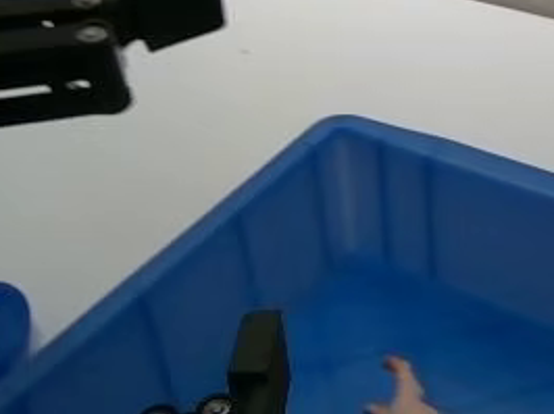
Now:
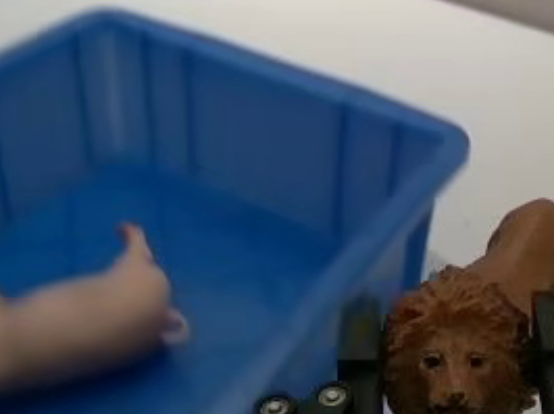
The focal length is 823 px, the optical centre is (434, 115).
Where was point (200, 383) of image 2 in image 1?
out of view
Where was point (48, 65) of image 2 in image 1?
[292, 184]
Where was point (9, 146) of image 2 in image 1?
[262, 271]
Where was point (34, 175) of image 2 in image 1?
[283, 293]
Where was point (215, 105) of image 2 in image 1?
[458, 212]
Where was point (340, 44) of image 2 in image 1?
[547, 104]
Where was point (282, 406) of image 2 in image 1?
on the gripper
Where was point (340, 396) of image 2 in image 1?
on the gripper
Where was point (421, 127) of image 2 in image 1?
out of view
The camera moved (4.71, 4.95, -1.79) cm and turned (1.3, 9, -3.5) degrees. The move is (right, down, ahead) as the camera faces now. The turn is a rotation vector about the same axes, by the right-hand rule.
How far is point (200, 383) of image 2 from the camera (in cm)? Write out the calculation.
In image 1: out of view, so can't triangulate
Depth by eye ≈ 28.0 cm
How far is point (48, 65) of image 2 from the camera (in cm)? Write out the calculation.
In image 1: (292, 184)
Lens distortion: small
Corrected for the turn = (292, 184) rotated by (-1.3, -9, 3.5) degrees = (149, 193)
Parallax in y = 193 - 65 = 128 px
Pixels from centre = 193 - 115 = 78 px
Depth = (focal length · move down - pixels from centre · move ahead) / parallax = (823 · 4.95 - 78 · (-1.79)) / 128 = (4073.85 - (-139.62)) / 128 = 4213.47 / 128 = 32.9 cm
